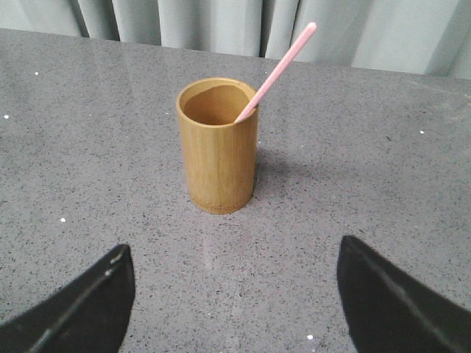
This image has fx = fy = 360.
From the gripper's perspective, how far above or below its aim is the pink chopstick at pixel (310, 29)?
up: 7.2 centimeters
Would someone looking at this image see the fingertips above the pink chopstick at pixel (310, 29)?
no
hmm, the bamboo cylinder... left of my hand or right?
left
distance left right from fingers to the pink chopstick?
right: 5.3 centimeters
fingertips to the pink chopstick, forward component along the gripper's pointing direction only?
approx. 19.6 centimeters
